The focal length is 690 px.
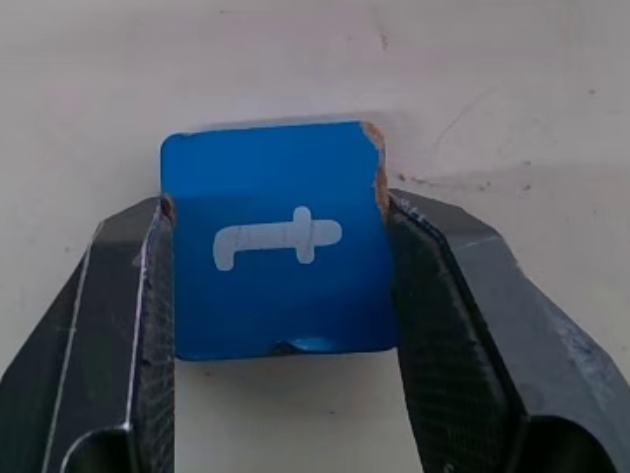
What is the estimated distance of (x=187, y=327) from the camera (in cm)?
9.3

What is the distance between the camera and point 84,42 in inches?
4.33

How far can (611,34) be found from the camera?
4.70 inches

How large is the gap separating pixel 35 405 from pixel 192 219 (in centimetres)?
3.8

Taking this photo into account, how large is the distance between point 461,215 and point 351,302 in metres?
0.02

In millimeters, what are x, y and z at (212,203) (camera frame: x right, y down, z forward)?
(-14, -5, 94)

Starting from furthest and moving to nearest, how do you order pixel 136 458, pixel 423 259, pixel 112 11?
pixel 112 11 > pixel 423 259 > pixel 136 458

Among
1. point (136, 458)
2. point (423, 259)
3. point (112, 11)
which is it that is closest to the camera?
point (136, 458)

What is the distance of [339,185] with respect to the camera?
0.10m

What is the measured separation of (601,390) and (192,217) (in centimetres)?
5.3

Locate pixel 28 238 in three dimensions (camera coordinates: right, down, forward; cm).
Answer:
(-4.6, 0.1, 10.7)

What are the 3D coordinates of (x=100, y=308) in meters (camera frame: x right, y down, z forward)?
(-0.022, 0.007, 0.069)

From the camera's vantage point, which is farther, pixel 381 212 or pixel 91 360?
pixel 381 212

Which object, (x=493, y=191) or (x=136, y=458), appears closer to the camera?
(x=136, y=458)

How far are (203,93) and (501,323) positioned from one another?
0.209 feet

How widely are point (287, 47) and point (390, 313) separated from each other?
0.157 feet

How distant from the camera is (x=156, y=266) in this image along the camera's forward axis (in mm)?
80

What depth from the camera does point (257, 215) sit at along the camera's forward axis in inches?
3.72

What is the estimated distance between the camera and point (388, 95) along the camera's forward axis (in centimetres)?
11.5

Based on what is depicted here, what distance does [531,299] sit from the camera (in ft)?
0.24

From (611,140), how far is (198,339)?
74mm

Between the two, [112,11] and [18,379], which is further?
[112,11]

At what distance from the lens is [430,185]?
115mm
